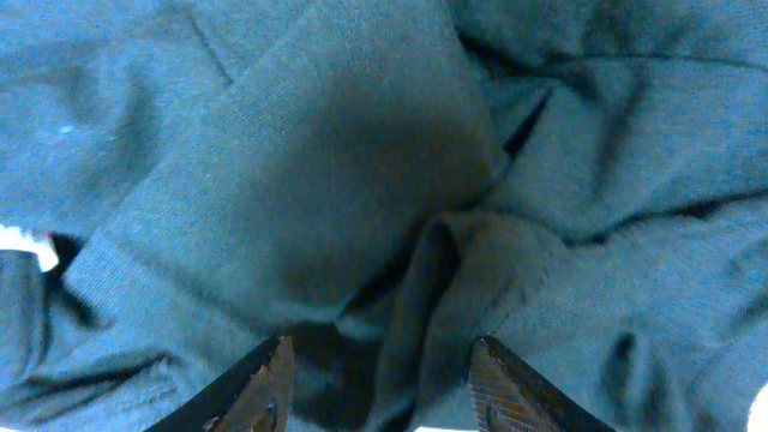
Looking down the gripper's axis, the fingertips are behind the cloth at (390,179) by 2.1 cm.
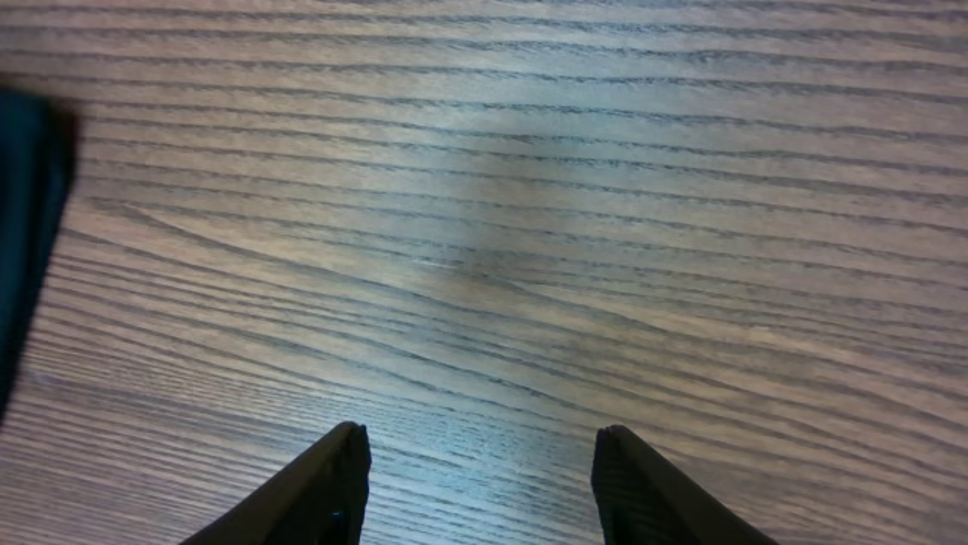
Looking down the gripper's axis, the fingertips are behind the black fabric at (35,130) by 10.4 cm.
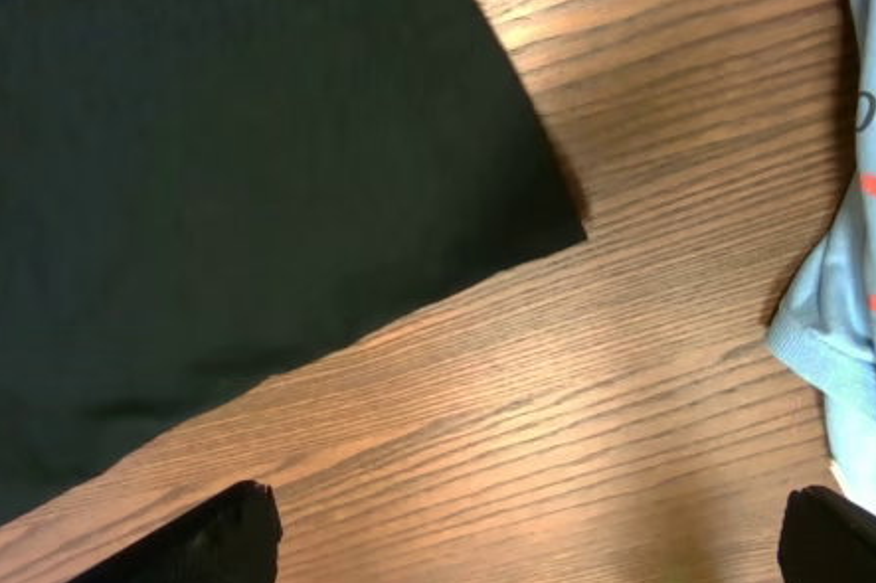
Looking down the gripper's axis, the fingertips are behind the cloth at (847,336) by 15.6 cm.
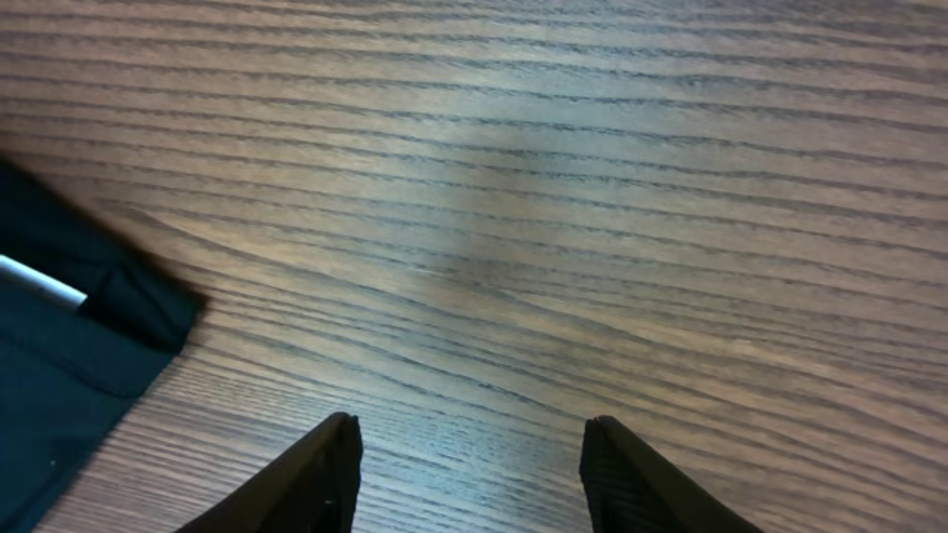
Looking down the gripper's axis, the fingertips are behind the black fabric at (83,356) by 8.3 cm.
